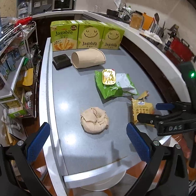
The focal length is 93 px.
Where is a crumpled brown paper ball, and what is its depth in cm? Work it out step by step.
Position in the image: (95, 120)
Endpoints: (88, 108), (100, 132)
Size in the image = sqrt((100 - 88)**2 + (132 - 108)**2) = 27 px
Real size ~ 5.2 cm
Distance from the camera = focal length * real size / size in the image = 93 * 5.2 / 27 = 17.9 cm
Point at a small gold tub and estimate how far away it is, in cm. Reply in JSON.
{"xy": [108, 76], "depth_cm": 23.4}
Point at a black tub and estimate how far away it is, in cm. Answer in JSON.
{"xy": [62, 61], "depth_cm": 25.4}
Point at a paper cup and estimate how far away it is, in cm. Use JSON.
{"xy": [88, 58], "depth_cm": 24.5}
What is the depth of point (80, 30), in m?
0.273
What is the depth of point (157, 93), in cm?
26.7
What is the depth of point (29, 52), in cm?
67.8
